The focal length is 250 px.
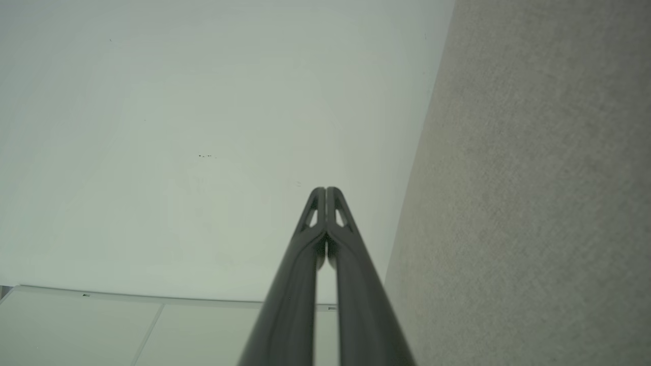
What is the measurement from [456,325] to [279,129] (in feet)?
1.656

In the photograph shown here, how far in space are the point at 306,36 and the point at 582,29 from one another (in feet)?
1.493

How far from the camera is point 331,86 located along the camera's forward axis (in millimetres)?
546

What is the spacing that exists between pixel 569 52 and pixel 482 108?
0.271ft

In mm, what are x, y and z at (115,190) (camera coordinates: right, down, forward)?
(-576, 28, 673)

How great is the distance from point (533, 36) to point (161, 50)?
62.1cm

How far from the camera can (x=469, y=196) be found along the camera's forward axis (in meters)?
0.235

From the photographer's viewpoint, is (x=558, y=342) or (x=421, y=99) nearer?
(x=558, y=342)

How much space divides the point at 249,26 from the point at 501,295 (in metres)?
0.573

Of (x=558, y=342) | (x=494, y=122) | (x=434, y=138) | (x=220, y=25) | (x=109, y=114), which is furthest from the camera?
(x=109, y=114)

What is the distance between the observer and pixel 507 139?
0.186m

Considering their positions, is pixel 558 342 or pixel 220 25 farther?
pixel 220 25

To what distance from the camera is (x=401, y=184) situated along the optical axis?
656 mm

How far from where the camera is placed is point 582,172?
0.424 ft

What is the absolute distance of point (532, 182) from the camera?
0.162 meters

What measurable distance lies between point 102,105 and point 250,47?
0.384 metres

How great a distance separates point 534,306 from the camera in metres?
0.159

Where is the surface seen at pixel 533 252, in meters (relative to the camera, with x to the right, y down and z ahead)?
(0.141, 0.048, 0.161)

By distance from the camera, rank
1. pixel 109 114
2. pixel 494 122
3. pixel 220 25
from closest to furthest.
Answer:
pixel 494 122
pixel 220 25
pixel 109 114

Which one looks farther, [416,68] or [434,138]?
[416,68]

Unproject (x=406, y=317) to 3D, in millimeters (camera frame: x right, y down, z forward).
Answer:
(139, 231, 414)

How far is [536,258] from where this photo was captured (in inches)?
6.21

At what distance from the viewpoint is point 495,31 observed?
203 mm
